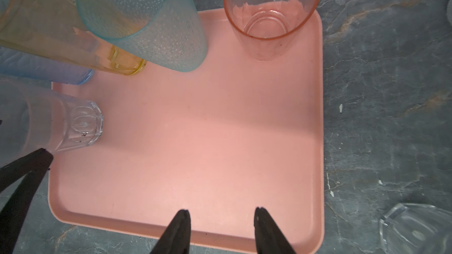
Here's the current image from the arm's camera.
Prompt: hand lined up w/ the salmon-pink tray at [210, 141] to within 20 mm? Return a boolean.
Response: False

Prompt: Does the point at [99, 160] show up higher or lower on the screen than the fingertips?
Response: Higher.

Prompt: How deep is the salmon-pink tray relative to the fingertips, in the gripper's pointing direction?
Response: 124 mm.

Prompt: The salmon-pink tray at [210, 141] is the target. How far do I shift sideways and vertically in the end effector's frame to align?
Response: 11 mm left, then 37 mm down.

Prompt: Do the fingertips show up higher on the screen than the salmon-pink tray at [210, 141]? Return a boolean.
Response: False.

